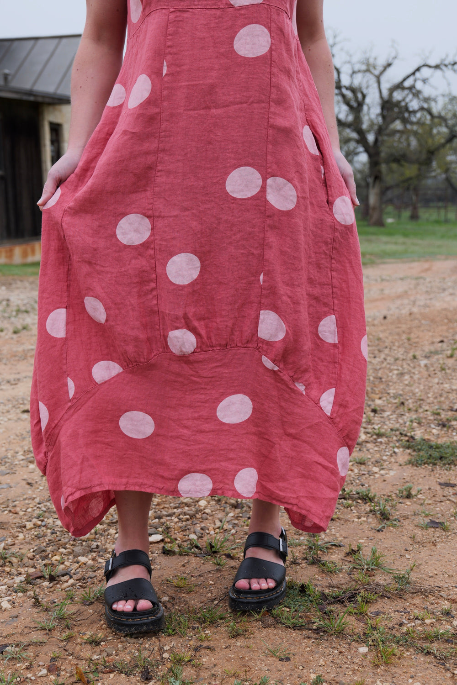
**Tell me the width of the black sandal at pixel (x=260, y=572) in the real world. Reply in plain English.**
Close to 10 centimetres.

